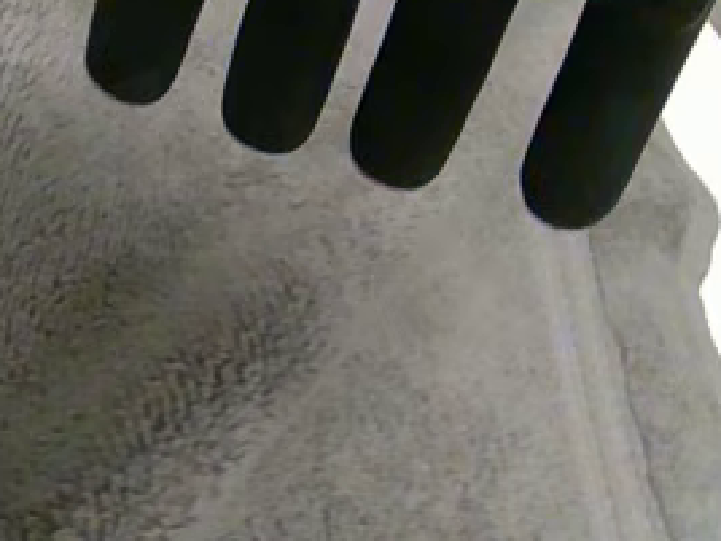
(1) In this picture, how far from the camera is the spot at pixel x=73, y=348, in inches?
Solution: 7.9 inches.
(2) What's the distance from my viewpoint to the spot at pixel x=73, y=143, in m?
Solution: 0.220 meters.
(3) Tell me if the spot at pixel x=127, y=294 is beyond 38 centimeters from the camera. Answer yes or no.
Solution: No.
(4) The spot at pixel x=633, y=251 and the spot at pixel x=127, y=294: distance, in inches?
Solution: 8.8 inches.
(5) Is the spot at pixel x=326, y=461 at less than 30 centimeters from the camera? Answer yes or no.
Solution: Yes.
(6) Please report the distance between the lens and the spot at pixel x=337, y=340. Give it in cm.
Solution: 25.2 centimeters.
